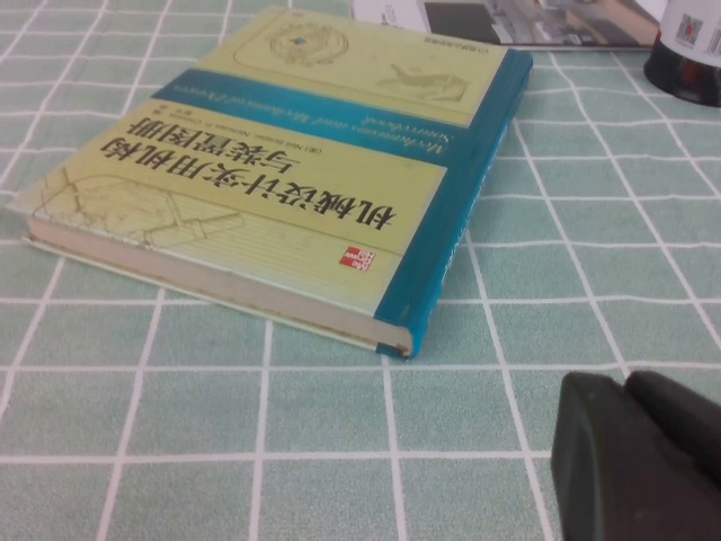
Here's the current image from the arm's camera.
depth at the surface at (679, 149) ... 16.7 in
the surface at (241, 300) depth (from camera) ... 11.8 in
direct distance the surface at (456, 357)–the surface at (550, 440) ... 2.0 in
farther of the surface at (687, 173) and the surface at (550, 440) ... the surface at (687, 173)
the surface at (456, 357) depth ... 11.3 in
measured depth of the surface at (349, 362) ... 11.2 in
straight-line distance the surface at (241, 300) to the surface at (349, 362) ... 2.2 in
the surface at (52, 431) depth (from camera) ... 10.0 in
